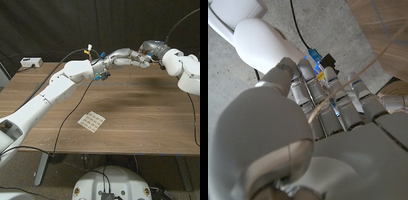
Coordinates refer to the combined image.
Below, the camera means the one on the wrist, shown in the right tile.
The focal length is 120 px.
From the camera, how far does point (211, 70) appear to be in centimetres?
75.8

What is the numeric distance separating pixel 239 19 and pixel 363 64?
2.426ft

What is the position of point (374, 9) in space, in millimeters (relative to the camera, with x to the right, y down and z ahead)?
(265, -331, 473)

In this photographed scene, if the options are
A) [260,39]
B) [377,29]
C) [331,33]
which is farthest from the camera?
[331,33]

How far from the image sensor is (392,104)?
16.4 centimetres

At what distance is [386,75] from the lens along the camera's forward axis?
0.807m

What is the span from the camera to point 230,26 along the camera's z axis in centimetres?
20.7

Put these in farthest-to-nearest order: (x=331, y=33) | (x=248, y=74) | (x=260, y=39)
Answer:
1. (x=248, y=74)
2. (x=331, y=33)
3. (x=260, y=39)

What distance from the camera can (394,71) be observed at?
65.9 centimetres

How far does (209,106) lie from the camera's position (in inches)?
33.31

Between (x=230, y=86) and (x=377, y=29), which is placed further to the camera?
(x=230, y=86)

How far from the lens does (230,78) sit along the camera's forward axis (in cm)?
77.9

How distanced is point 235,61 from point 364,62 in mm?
763

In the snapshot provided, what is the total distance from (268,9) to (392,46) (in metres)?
0.613

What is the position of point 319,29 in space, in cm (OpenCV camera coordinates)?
(7.0, -35.6, 68.9)

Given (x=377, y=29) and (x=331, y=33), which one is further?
(x=331, y=33)

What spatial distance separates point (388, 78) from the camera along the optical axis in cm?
80.8

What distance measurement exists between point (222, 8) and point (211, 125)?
3.016 ft

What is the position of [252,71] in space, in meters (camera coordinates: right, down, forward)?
(-0.322, -0.150, 0.770)

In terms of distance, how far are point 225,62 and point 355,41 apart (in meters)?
0.745

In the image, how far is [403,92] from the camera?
0.192m

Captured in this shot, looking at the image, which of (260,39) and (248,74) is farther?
(248,74)

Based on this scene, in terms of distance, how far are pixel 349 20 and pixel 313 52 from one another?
0.592m
